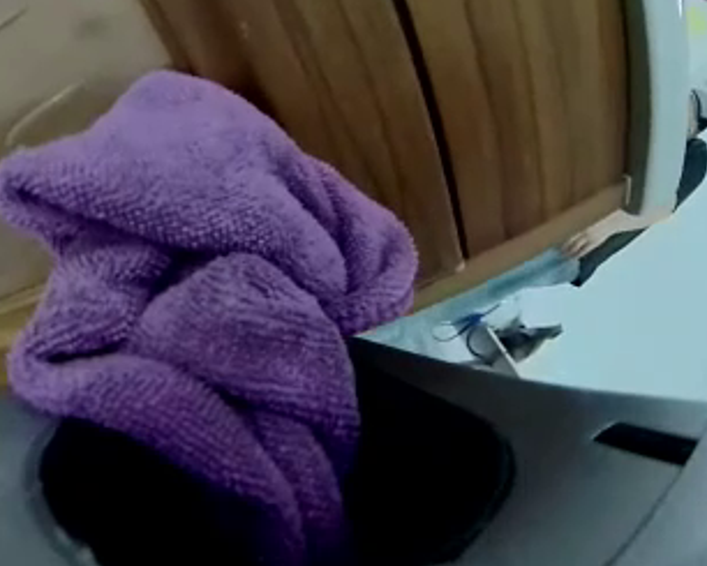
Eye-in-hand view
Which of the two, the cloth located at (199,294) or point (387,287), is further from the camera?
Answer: point (387,287)
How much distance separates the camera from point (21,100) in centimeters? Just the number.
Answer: 5.4
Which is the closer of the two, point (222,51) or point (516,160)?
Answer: point (222,51)
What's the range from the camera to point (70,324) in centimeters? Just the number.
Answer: 5.6
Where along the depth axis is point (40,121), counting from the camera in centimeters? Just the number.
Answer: 5.9
